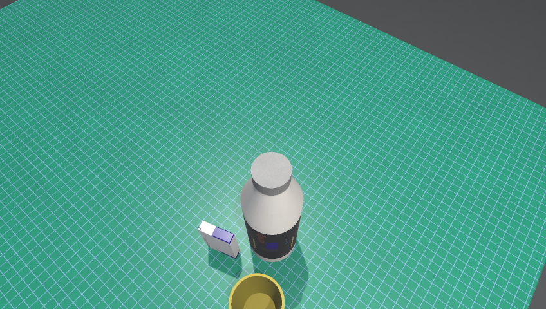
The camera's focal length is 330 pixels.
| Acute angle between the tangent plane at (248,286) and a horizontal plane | 85° |
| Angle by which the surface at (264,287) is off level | 83° |
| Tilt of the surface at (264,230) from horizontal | 89° |
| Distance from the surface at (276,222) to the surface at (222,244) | 0.10 metres |
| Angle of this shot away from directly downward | 31° |
